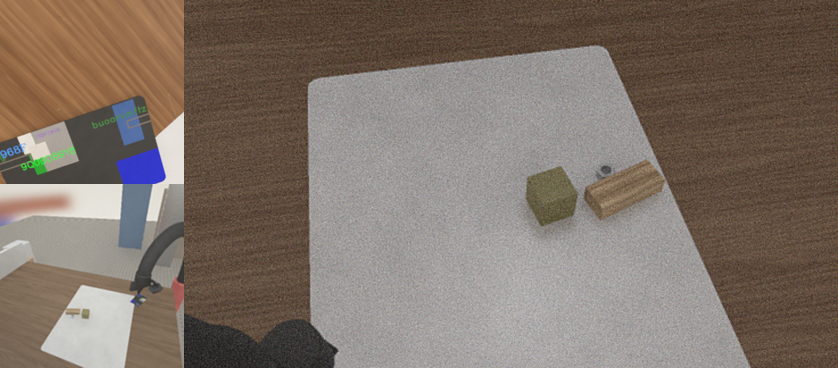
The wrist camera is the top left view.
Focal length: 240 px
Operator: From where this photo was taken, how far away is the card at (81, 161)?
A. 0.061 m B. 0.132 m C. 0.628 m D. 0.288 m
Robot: B
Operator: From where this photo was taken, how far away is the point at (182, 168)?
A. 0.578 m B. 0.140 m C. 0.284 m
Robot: B
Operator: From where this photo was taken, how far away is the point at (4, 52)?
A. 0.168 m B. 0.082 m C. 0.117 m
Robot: C
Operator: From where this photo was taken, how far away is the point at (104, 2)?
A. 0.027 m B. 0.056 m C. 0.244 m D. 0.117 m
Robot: D
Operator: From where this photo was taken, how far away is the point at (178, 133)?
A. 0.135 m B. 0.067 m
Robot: A
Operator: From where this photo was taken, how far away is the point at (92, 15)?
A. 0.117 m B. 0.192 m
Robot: A
